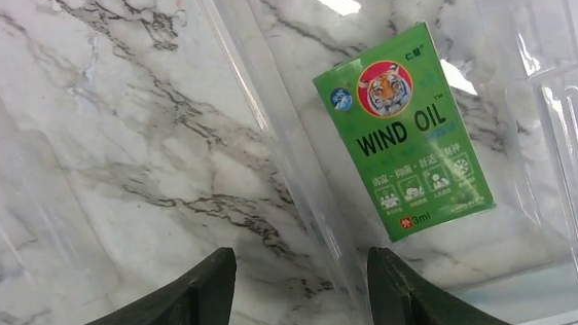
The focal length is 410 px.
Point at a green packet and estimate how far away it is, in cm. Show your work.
Position in the image: (387, 99)
Opposite edges: (368, 50), (437, 223)
Apparent size = √((437 − 368)² + (223 − 50)²) = 186 px
Physical size ≈ 5.8 cm
Depth = focal length × physical size / apparent size = 410 × 5.8 / 186 = 12.8 cm
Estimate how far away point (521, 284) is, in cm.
15.1
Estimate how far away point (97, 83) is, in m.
0.142
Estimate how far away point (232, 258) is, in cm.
14.1
